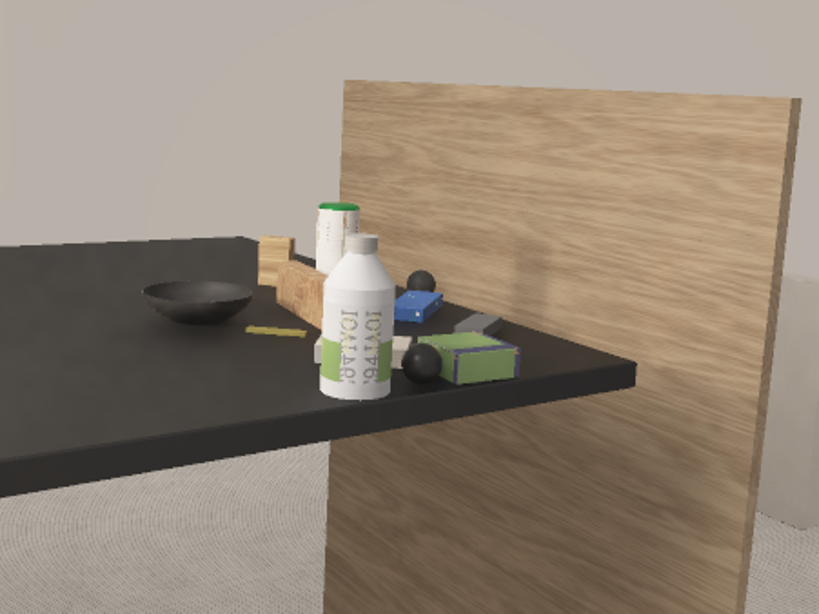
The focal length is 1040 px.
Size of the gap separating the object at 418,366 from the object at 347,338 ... 0.017m
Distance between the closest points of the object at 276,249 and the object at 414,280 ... 0.166m
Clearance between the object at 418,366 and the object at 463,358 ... 0.010m
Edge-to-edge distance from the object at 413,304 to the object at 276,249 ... 0.179m
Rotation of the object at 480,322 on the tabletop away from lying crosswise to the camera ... 69°
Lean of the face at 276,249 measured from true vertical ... 1°
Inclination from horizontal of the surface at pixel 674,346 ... 90°
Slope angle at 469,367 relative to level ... 90°
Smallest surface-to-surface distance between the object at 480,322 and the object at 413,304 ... 0.058m
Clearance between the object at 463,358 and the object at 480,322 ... 0.084m
